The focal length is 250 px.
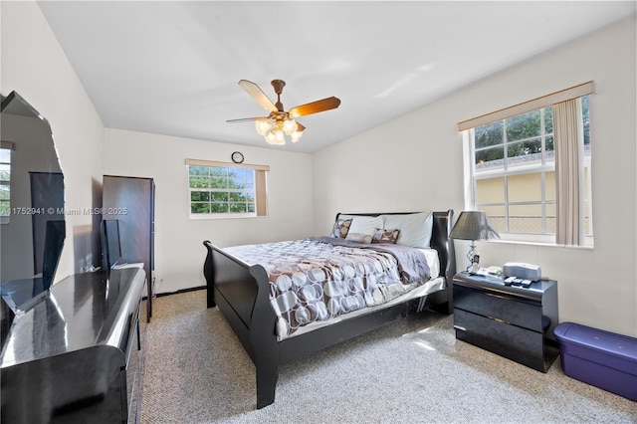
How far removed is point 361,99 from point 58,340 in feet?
10.1

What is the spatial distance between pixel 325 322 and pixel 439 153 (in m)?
2.42

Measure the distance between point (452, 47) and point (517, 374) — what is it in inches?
102

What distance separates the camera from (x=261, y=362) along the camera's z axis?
161 cm

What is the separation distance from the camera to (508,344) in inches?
79.6

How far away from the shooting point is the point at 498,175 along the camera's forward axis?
2684mm

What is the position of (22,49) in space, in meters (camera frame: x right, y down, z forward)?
(-1.64, -0.90, 1.39)

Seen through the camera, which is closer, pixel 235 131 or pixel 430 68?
pixel 430 68

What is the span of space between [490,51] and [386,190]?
78.6 inches

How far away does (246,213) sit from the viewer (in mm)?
4766

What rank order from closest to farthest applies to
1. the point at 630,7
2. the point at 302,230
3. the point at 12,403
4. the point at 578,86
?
1. the point at 12,403
2. the point at 630,7
3. the point at 578,86
4. the point at 302,230

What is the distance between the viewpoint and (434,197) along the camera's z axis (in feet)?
10.4

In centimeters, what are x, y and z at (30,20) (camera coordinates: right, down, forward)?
(-169, -112, 147)

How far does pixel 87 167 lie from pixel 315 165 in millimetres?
3654

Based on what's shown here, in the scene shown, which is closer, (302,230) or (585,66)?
(585,66)

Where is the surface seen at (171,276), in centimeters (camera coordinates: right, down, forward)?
(-231, 101, 394)

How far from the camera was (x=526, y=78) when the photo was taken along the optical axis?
7.71 ft

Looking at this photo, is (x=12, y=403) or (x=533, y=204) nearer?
(x=12, y=403)

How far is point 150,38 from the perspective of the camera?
1.86 m

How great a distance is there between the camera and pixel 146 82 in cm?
243

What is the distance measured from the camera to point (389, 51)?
2086 millimetres

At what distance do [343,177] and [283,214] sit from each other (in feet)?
4.70

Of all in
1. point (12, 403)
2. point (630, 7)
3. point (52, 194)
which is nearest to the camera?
point (12, 403)
